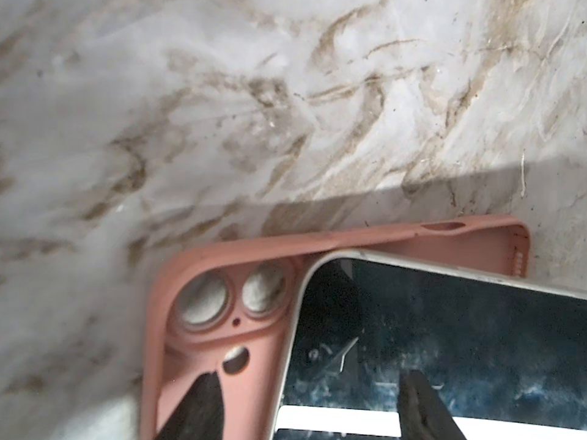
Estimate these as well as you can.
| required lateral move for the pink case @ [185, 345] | Left |
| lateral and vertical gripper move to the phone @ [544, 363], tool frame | 3 inches to the right; 1 inch down |
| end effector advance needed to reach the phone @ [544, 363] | 1 inch |
